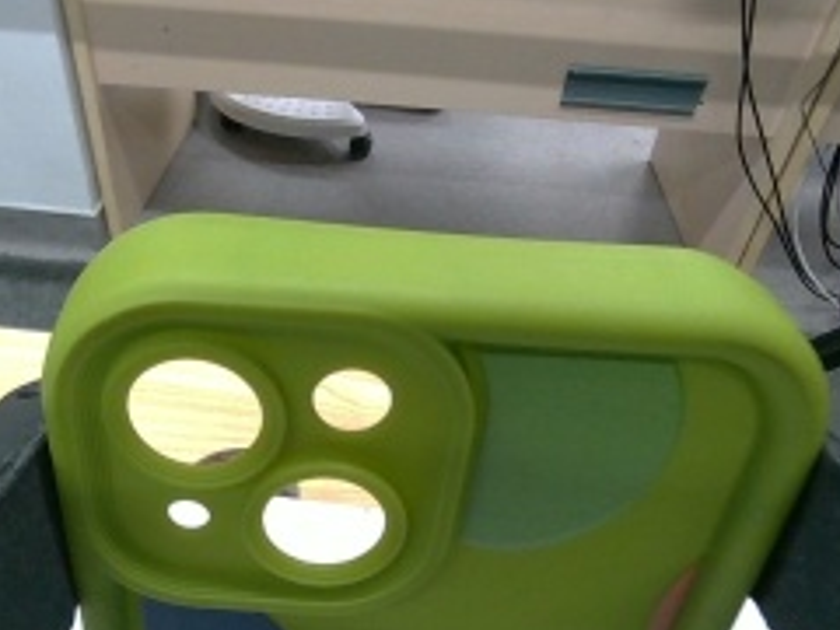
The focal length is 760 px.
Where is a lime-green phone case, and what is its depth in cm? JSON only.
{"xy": [414, 593], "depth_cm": 8.4}
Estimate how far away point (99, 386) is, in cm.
7.3
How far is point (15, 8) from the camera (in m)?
1.21
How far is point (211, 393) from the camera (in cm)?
35.0
